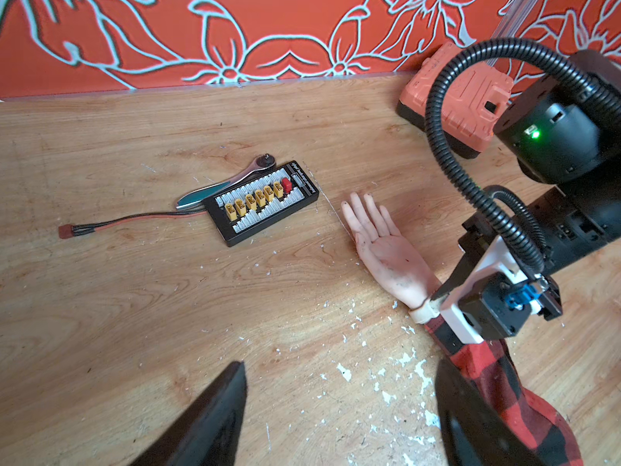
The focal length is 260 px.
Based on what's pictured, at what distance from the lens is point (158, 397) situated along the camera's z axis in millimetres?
272

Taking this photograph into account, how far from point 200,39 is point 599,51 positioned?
80.2 cm

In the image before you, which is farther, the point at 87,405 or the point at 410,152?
the point at 410,152

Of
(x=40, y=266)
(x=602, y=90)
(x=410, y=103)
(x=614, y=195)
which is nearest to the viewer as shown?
(x=602, y=90)

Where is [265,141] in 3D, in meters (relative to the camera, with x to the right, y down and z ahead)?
(-0.071, -0.144, 0.440)

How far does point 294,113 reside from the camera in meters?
0.48

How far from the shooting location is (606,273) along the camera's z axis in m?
0.40

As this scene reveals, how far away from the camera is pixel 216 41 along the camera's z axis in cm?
45.7

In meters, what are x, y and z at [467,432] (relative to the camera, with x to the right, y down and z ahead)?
(0.041, 0.049, 0.065)

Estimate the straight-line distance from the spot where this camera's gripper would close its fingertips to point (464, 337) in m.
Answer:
0.16

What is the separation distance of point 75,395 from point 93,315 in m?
0.07

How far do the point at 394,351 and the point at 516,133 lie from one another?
0.819 feet

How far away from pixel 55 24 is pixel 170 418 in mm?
488

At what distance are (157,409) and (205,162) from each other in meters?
0.29

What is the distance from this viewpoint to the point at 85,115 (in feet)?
1.36

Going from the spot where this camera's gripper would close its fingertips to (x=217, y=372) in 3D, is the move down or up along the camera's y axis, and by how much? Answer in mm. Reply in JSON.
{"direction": "down", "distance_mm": 86}

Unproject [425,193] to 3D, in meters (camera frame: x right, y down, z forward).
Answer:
(0.203, -0.064, 0.433)

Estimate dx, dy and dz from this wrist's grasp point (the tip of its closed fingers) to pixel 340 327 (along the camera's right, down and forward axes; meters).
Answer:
(0.027, 0.059, 0.221)

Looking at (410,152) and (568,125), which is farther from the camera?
(410,152)

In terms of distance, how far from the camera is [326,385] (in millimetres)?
289

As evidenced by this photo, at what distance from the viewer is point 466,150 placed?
0.47 meters

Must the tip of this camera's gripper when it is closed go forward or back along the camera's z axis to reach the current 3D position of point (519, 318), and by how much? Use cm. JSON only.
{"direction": "forward", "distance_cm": 6.8}

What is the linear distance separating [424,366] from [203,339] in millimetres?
256

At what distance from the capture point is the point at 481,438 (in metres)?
0.06

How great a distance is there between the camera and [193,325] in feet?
0.99

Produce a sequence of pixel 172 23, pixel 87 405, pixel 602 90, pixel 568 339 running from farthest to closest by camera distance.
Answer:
pixel 172 23 → pixel 568 339 → pixel 87 405 → pixel 602 90

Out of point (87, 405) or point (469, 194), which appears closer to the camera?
point (469, 194)
